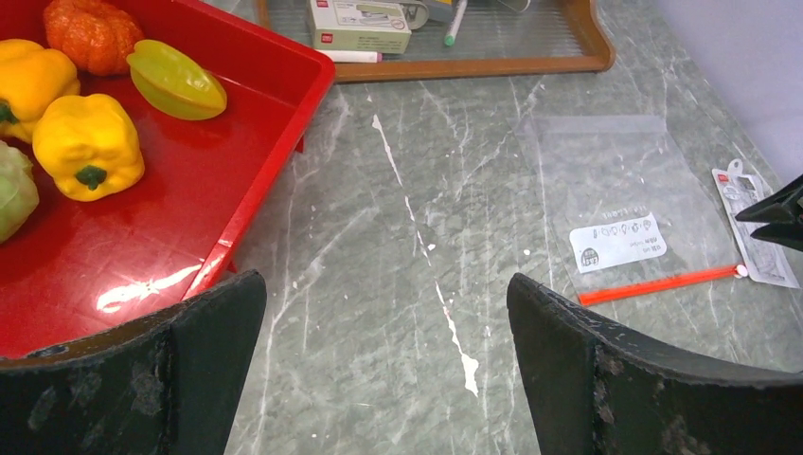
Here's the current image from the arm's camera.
### fingertips to the white label near [623, 242], forward component along the approach axis only?
1: 225 mm
2: 106 mm
1

### Relative to my gripper, is the white label near [623, 242] on the left or the right?
1: right
2: left
1

